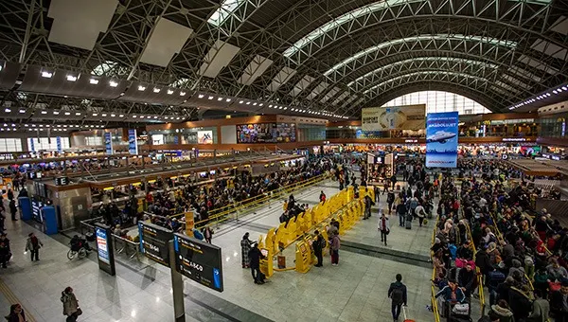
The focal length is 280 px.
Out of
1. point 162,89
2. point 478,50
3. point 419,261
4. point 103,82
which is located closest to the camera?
point 419,261

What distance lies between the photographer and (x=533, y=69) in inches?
1256

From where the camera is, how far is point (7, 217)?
1753 centimetres

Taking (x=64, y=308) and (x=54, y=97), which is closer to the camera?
(x=64, y=308)

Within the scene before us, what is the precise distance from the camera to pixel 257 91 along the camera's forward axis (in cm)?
3700

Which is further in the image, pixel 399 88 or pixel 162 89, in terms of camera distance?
pixel 399 88

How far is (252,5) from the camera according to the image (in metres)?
21.0

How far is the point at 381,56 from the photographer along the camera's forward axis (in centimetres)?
3878

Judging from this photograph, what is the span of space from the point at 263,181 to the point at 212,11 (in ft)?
42.5

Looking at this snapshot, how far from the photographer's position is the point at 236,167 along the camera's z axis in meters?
25.9

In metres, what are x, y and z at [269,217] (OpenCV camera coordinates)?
(-0.87, 3.33, 16.31)

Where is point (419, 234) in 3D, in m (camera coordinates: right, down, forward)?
(6.38, 3.44, 12.96)

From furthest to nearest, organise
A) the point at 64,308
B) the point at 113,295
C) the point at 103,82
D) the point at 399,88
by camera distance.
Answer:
the point at 399,88
the point at 103,82
the point at 113,295
the point at 64,308

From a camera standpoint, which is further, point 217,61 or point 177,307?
point 217,61

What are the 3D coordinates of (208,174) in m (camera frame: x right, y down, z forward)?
(-6.41, 1.17, 23.52)

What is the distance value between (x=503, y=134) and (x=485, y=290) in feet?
177

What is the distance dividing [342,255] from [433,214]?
28.3ft

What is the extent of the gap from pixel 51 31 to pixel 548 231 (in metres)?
26.7

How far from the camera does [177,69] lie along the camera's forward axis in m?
26.4

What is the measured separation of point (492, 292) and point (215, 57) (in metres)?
25.0

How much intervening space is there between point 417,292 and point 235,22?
22.5 metres

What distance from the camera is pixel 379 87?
57.9 m

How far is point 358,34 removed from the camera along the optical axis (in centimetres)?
2861
